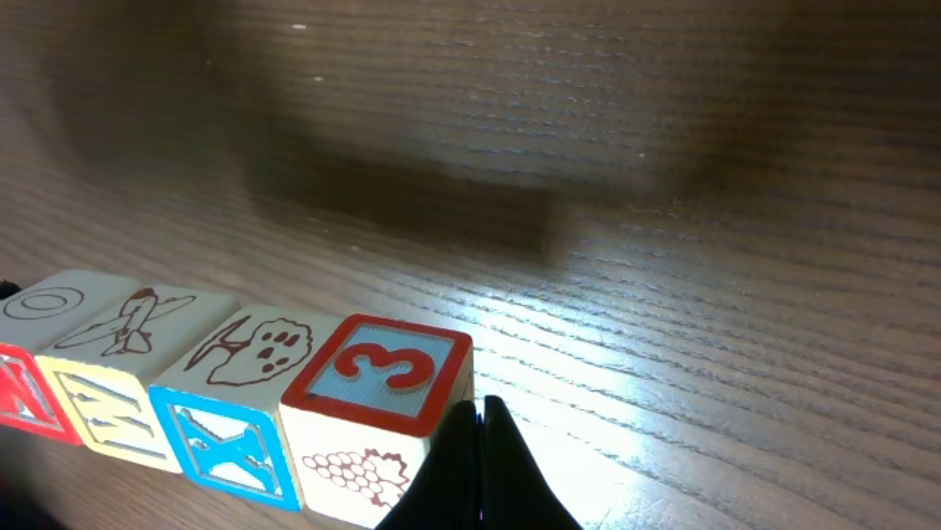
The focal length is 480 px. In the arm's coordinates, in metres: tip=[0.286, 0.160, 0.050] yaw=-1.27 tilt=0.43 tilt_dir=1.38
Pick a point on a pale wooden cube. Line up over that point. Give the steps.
Pale wooden cube: at (368, 402)
Spot straight below the gripper: (540, 333)
Gap right in the picture ≈ -0.016 m
Gap up in the picture ≈ 0.009 m (measured parallel to the ground, though from here the point appears below the landing spot)
Picture right, in the arm's axes = (cos(yaw), sin(yaw)) = (cos(-1.27), sin(-1.27)) = (0.296, -0.955)
Picture up, in the arm's axes = (-sin(yaw), cos(yaw)) = (0.955, 0.296)
Move = gap right * picture right + gap up * picture up = -0.016 * (0.296, -0.955) + 0.009 * (0.955, 0.296) = (0.004, 0.018) m
Goal = tip + move = (0.286, 0.160) + (0.004, 0.018) = (0.290, 0.178) m
Distance to move = sqrt(0.004^2 + 0.018^2) = 0.018 m
Lined up before moving (within 0.02 m)? 0.018 < 0.02, so yes
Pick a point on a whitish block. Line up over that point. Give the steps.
Whitish block: at (216, 392)
Spot straight below the gripper: (540, 333)
Gap right in the picture ≈ -0.049 m
Gap up in the picture ≈ 0.008 m (measured parallel to the ground, though from here the point appears below the landing spot)
Picture right, in the arm's axes = (cos(yaw), sin(yaw)) = (cos(-1.27), sin(-1.27)) = (0.296, -0.955)
Picture up, in the arm's axes = (-sin(yaw), cos(yaw)) = (0.955, 0.296)
Move = gap right * picture right + gap up * picture up = -0.049 * (0.296, -0.955) + 0.008 * (0.955, 0.296) = (-0.007, 0.049) m
Goal = tip + move = (0.286, 0.160) + (-0.007, 0.049) = (0.279, 0.209) m
Distance to move = sqrt((-0.007)^2 + 0.049^2) = 0.049 m
Lined up before moving (within 0.02 m)? 0.049 >= 0.02, so no
